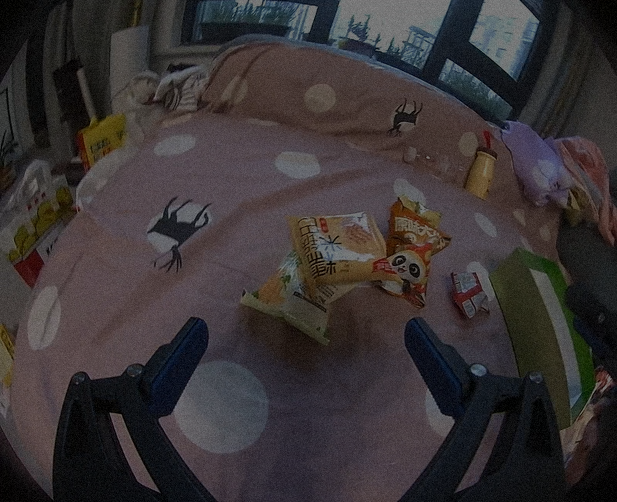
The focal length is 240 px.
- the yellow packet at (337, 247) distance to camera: 19.0 centimetres.
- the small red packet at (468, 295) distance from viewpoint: 23.6 centimetres.
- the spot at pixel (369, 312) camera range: 21.4 centimetres.
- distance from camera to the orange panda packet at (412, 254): 20.5 centimetres.
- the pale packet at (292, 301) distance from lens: 17.5 centimetres.
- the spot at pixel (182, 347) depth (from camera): 8.1 centimetres.
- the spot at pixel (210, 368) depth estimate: 14.8 centimetres.
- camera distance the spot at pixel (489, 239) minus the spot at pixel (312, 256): 18.1 centimetres.
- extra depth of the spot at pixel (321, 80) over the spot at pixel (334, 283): 23.3 centimetres.
